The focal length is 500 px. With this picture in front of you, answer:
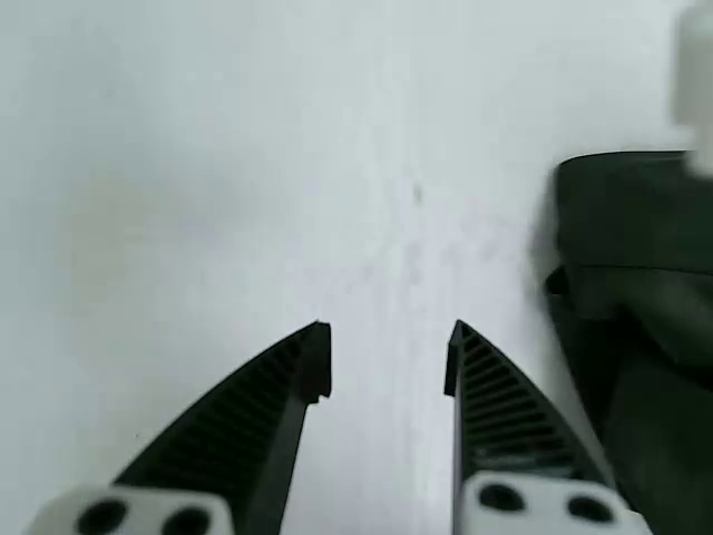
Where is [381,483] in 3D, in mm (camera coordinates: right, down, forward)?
(13, 115, 267)

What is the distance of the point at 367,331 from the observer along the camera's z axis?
26.6 cm

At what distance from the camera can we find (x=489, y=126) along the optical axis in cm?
25.0

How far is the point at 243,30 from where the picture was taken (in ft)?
0.899

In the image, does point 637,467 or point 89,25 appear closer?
point 637,467

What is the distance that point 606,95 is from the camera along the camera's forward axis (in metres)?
0.240

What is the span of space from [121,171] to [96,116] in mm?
36

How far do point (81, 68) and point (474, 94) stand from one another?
22.4cm

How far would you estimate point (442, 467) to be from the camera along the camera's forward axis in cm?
26.0

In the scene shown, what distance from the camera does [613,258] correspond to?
220 mm

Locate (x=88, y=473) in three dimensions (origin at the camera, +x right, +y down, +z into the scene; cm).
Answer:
(-16.0, 12.3, 30.2)

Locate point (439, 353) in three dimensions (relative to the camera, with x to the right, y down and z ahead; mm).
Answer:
(43, 45, 259)

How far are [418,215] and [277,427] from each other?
17.8cm

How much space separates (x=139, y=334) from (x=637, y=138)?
28.1 cm

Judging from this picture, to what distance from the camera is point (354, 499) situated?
0.889 feet

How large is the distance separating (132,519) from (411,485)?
0.217 m

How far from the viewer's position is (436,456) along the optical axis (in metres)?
0.261

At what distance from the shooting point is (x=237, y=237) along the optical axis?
0.278 metres

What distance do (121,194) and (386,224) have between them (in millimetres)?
154

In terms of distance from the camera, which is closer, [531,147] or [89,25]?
[531,147]

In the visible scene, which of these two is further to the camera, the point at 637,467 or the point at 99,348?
the point at 99,348
